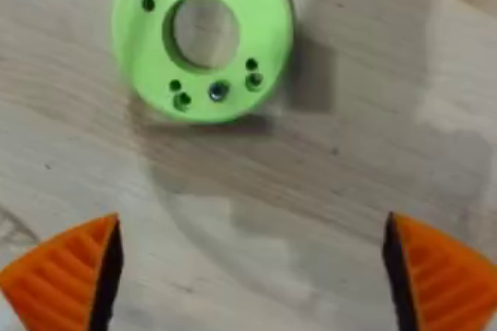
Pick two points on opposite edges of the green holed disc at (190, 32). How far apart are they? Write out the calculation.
Real size ≈ 8.7 cm
Endpoints: (113, 32), (292, 32)
Size in the image = 292 - 113 = 179 px
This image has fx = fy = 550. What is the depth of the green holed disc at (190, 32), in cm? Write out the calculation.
Depth = focal length × real size / size in the image = 550 × 8.7 / 179 = 26.7 cm
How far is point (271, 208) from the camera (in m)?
0.319
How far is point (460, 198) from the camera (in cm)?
30.8
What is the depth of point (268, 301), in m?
0.344
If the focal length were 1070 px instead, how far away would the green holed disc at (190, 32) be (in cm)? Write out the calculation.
Depth = focal length × real size / size in the image = 1070 × 8.7 / 179 = 52.0 cm
